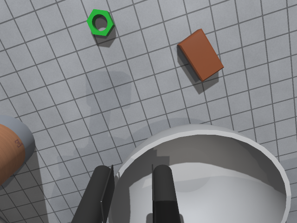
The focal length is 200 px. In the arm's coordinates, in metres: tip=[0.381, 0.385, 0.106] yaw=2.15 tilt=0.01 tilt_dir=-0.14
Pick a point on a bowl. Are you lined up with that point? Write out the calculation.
Bowl: at (204, 178)
Where the gripper would land: (135, 154)
Error right in the image ≈ 0.059 m
Error up in the image ≈ -0.048 m
Image right, in the arm's axes = (cos(yaw), sin(yaw)) = (cos(2.15), sin(2.15)) = (-0.547, 0.837)
Image up, in the arm's axes = (-sin(yaw), cos(yaw)) = (-0.837, -0.547)
Move = error right × image right + error up × image up = 0.059 × (-0.547, 0.837) + (-0.048) × (-0.837, -0.547) = (0.008, 0.076) m
New position = tip + move = (0.381, 0.385) + (0.008, 0.076) = (0.389, 0.461) m
Distance to move = √(0.008² + 0.076²) = 0.076 m
Lined up (within 0.02 m)? 0.076 ≥ 0.02, so no
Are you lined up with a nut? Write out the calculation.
Nut: at (92, 21)
Where the gripper would land: (135, 154)
Error right in the image ≈ -0.030 m
Error up in the image ≈ 0.085 m
Image right, in the arm's axes = (cos(yaw), sin(yaw)) = (cos(2.15), sin(2.15)) = (-0.547, 0.837)
Image up, in the arm's axes = (-sin(yaw), cos(yaw)) = (-0.837, -0.547)
Move = error right × image right + error up × image up = -0.030 × (-0.547, 0.837) + 0.085 × (-0.837, -0.547) = (-0.055, -0.072) m
New position = tip + move = (0.381, 0.385) + (-0.055, -0.072) = (0.326, 0.313) m
Distance to move = √((-0.055)² + (-0.072)²) = 0.091 m
Lined up (within 0.02 m)? 0.091 ≥ 0.02, so no
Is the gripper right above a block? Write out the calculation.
Block: at (200, 55)
Where the gripper would land: (135, 154)
Error right in the image ≈ 0.045 m
Error up in the image ≈ 0.062 m
Image right, in the arm's axes = (cos(yaw), sin(yaw)) = (cos(2.15), sin(2.15)) = (-0.547, 0.837)
Image up, in the arm's axes = (-sin(yaw), cos(yaw)) = (-0.837, -0.547)
Move = error right × image right + error up × image up = 0.045 × (-0.547, 0.837) + 0.062 × (-0.837, -0.547) = (-0.077, 0.004) m
New position = tip + move = (0.381, 0.385) + (-0.077, 0.004) = (0.304, 0.389) m
Distance to move = √((-0.077)² + 0.004²) = 0.077 m
Lined up (within 0.02 m)? 0.077 ≥ 0.02, so no
